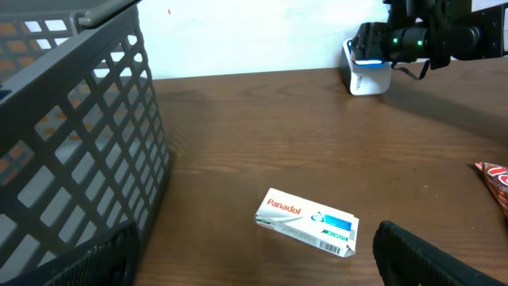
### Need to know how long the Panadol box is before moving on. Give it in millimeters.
About 128 mm, I think.

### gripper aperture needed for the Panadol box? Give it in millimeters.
54 mm wide.

